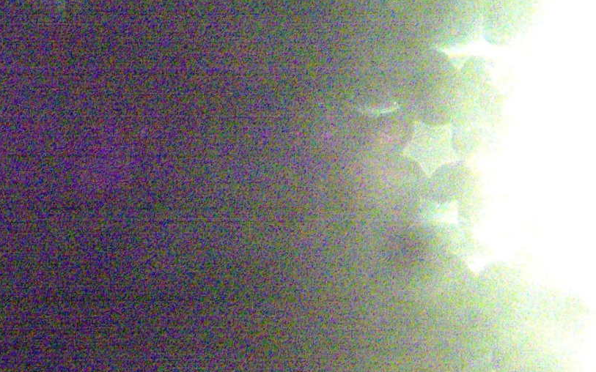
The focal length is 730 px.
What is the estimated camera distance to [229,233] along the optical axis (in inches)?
314

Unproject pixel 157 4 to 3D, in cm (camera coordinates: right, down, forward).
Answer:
(-166, -209, 842)

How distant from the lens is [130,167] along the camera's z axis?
7.83 metres

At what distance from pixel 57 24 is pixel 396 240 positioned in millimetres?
4890

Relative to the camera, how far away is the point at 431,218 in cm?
1028

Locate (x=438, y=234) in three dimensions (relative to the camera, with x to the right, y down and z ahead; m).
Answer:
(1.95, 0.64, 10.80)

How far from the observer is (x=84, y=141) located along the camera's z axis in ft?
20.8

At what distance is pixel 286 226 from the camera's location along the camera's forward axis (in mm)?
8913

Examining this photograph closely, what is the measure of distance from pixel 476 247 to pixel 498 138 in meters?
3.89

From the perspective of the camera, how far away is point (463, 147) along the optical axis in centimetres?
1411

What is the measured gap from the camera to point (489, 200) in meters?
11.8

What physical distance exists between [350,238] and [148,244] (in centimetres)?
300

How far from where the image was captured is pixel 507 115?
553 inches

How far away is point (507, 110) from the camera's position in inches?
487

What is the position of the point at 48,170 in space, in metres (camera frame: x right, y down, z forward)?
(-2.51, -0.14, 7.07)

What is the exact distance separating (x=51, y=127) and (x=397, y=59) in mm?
6541
